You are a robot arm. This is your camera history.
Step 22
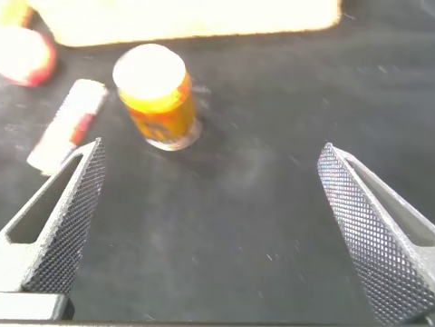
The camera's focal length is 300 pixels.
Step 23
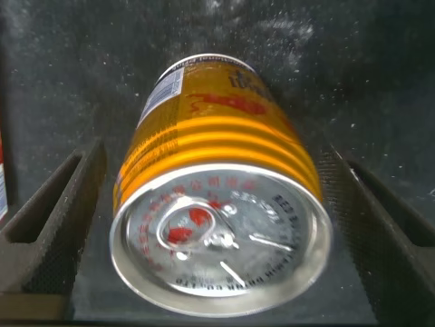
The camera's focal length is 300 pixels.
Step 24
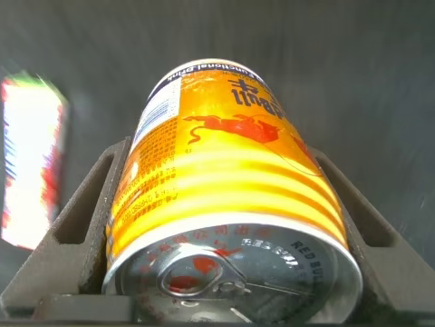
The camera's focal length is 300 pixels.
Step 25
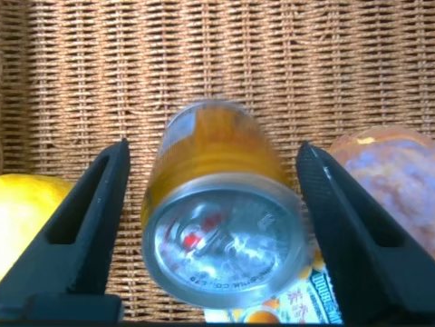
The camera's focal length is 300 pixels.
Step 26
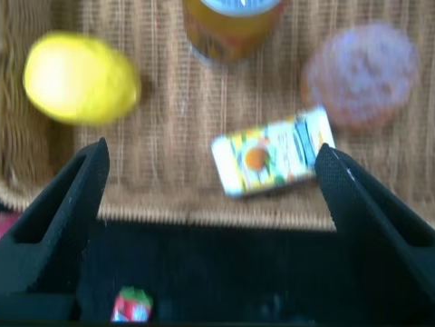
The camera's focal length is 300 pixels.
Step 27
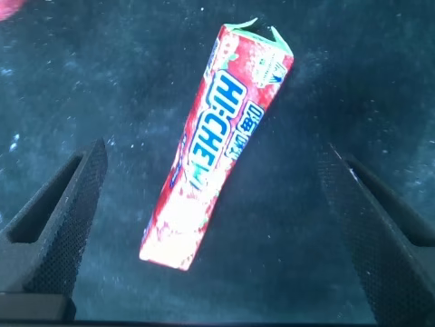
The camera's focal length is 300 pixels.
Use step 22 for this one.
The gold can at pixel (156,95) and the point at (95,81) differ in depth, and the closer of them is the gold can at pixel (156,95).
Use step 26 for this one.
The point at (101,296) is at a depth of 25 centimetres.
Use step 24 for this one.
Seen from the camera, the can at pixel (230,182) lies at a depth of 7 centimetres.
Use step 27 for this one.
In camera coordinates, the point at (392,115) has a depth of 14 centimetres.
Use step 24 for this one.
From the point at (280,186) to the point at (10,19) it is 20 centimetres.
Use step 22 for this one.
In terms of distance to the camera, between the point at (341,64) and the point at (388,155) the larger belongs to the point at (341,64).
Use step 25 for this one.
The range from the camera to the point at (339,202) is 10 centimetres.
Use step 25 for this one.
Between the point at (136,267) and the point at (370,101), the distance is 19 centimetres.
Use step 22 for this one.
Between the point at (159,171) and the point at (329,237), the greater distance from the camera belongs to the point at (159,171).
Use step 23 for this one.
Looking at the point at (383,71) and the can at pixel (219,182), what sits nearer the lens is the can at pixel (219,182).
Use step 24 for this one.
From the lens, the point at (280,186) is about 8 centimetres away.
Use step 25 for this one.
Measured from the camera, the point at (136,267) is 19 centimetres away.
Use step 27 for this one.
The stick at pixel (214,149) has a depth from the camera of 12 centimetres.
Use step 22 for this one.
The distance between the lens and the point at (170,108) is 27 centimetres.
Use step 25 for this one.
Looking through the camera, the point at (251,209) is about 11 centimetres away.
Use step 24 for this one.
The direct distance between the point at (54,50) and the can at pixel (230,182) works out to 18 centimetres.
